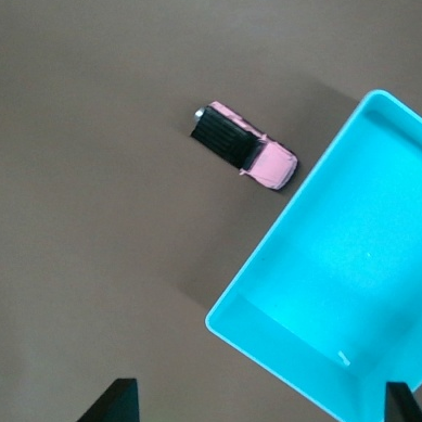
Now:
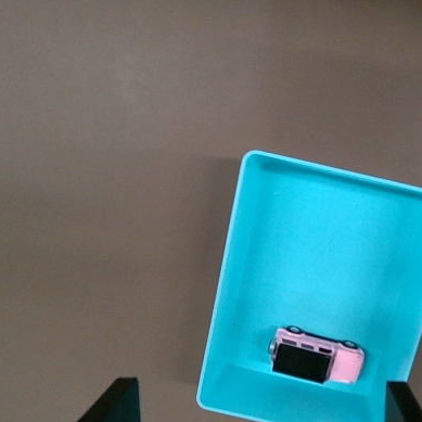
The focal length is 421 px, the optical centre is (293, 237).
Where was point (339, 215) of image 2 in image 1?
[417, 195]
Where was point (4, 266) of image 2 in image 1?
[49, 99]
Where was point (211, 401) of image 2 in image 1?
[216, 326]
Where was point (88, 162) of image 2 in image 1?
[185, 27]
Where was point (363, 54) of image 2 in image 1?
out of view
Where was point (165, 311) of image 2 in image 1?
[197, 217]
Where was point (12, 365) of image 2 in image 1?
[16, 204]
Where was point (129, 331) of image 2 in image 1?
[152, 221]
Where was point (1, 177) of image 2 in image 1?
[84, 2]
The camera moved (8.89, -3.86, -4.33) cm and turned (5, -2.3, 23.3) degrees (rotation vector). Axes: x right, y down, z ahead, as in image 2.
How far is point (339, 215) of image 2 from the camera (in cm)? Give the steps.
In image 1: (417, 195)
Lens distortion: small
Corrected for the turn = (417, 195) rotated by (-5, 2.3, -23.3) degrees = (414, 182)
Parallax in x = 414 - 339 = 75 px
Pixels from centre = 414 - 293 = 121 px
Depth = (focal length · move right - pixels from centre · move ahead) / parallax = (421 · 8.89 - 121 · (-4.33)) / 75 = (3742.69 - (-523.93)) / 75 = 4266.62 / 75 = 56.9 cm
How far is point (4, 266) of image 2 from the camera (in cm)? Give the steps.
In image 1: (49, 99)
Lens distortion: small
Corrected for the turn = (49, 99) rotated by (-5, 2.3, -23.3) degrees = (48, 240)
Parallax in x = 48 - 4 = 44 px
Pixels from centre = 48 - 293 = -245 px
Depth = (focal length · move right - pixels from centre · move ahead) / parallax = (421 · 8.89 - (-245) · (-4.33)) / 44 = (3742.69 - 1060.85) / 44 = 2681.84 / 44 = 61.0 cm
